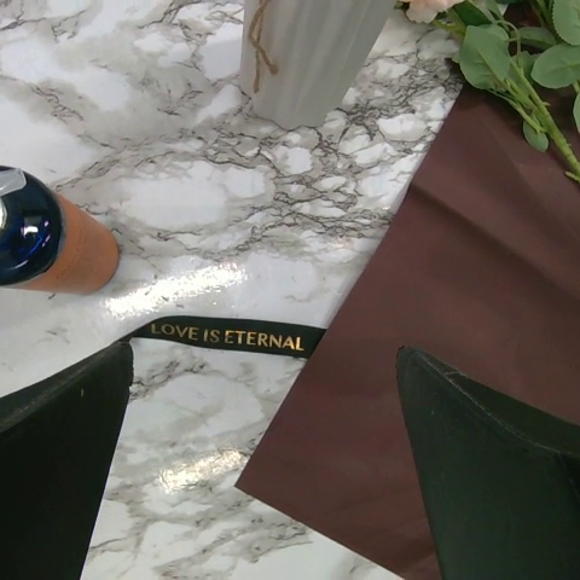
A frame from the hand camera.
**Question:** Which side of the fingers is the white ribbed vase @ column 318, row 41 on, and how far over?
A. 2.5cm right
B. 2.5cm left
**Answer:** A. 2.5cm right

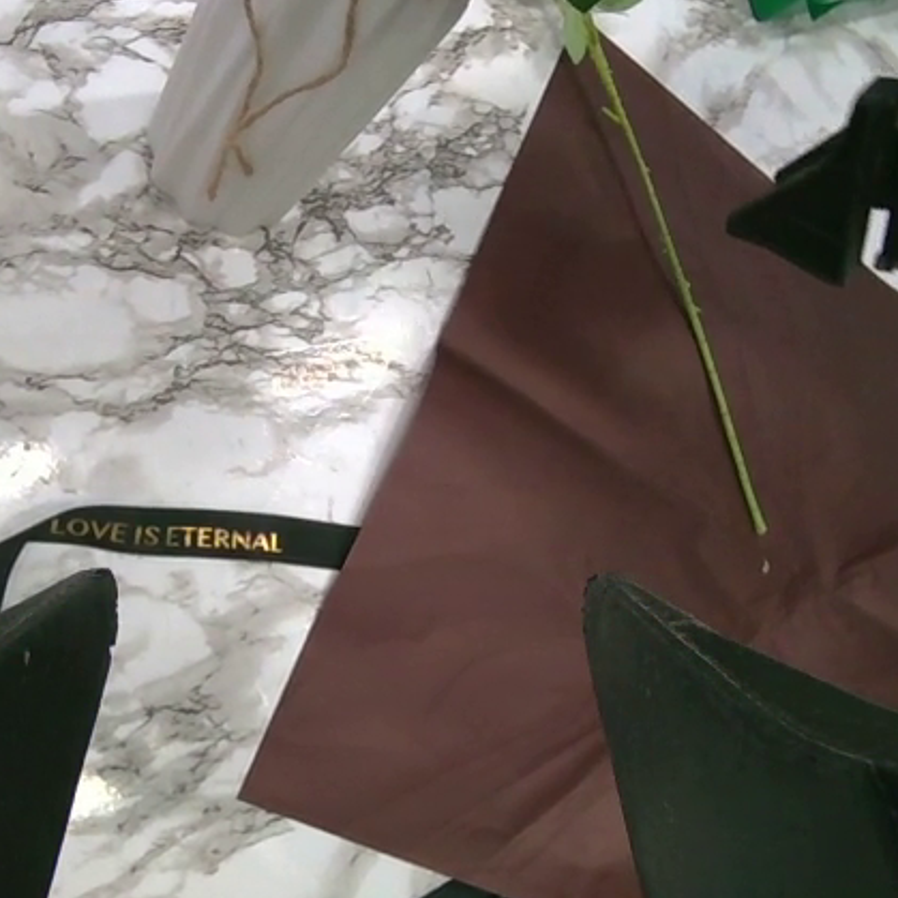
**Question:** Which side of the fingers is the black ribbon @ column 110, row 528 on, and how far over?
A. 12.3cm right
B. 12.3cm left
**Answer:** B. 12.3cm left

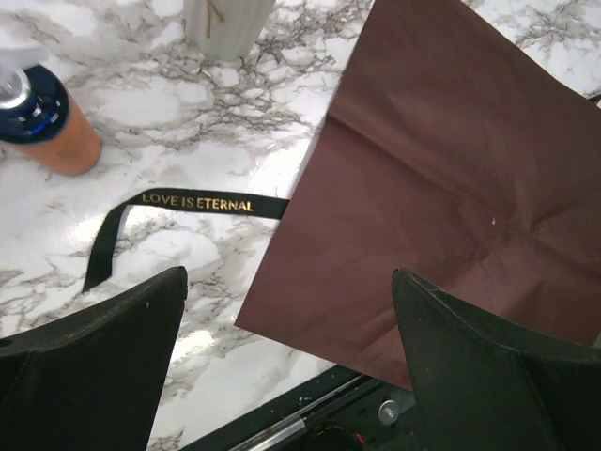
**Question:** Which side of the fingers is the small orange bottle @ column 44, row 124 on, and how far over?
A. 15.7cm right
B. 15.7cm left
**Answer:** B. 15.7cm left

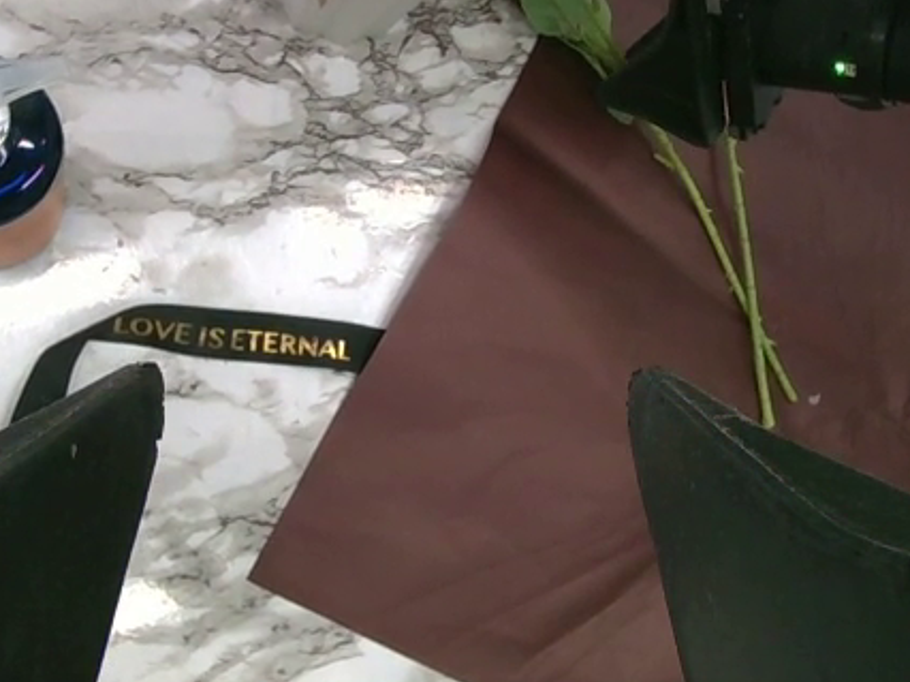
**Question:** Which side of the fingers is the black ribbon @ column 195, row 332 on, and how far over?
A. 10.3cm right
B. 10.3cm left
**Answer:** B. 10.3cm left

